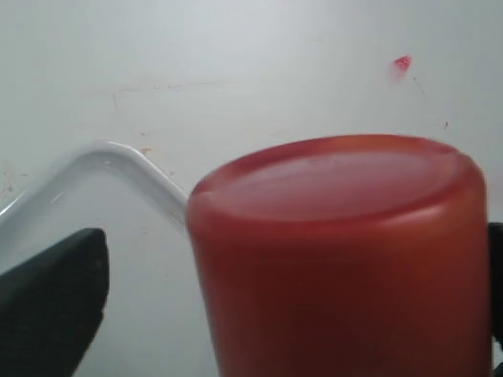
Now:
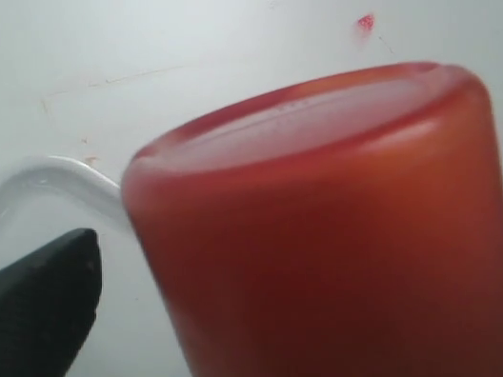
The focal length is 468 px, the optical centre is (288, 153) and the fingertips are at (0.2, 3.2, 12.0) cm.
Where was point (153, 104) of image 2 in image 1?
[205, 112]
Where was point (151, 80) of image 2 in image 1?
[206, 91]
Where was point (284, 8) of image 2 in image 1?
[329, 41]
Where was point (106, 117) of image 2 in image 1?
[164, 117]
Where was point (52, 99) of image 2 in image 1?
[121, 94]
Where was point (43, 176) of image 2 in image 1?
[107, 158]
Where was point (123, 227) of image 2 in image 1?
[165, 212]
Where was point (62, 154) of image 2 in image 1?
[123, 142]
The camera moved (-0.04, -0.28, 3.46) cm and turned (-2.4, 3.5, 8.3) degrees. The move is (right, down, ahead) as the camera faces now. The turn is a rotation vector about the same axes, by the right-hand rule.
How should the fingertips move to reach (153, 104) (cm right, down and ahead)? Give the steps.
In image 1: (205, 112)
Lens distortion: small
Corrected for the turn = (205, 112) rotated by (2.4, -3.5, -8.3) degrees = (168, 106)
Parallax in x = 168 - 153 = 15 px
Pixels from centre = 168 - 288 = -120 px
Depth = (focal length × move right - pixels from centre × move ahead) / parallax = (468 × (-0.04) - (-120) × 3.46) / 15 = (-18.72 - (-415.2)) / 15 = 396.48 / 15 = 26.4 cm
Right of the camera = (x - centre x) × depth / focal length = (153 - 288) × 26.4 / 468 = -7.6 cm
Down from the camera = (y - centre y) × depth / focal length = (104 - 153) × 26.4 / 468 = -2.8 cm
From the fingertips = (right, down, depth) - fingertips = (-7.6, -2.8, 26.4) - (0.2, 3.2, 12.0) = (-7.8, -6.0, 14.4) cm
If I closed now, would that point be between the fingertips? no
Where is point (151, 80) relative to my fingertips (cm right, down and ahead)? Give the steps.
In image 1: (206, 91)
Lens distortion: small, but the shift is too small to rely on once the turn is undone
Depth ≈ 27.5 cm
Right of the camera = (x - centre x) × depth / focal length = (151 - 288) × 27.5 / 468 = -8.1 cm
Down from the camera = (y - centre y) × depth / focal length = (80 - 153) × 27.5 / 468 = -4.3 cm
From the fingertips = (right, down, depth) - fingertips = (-8.1, -4.3, 27.5) - (0.2, 3.2, 12.0) = (-8.3, -7.5, 15.5) cm
If I closed now, would that point be between the fingertips? no
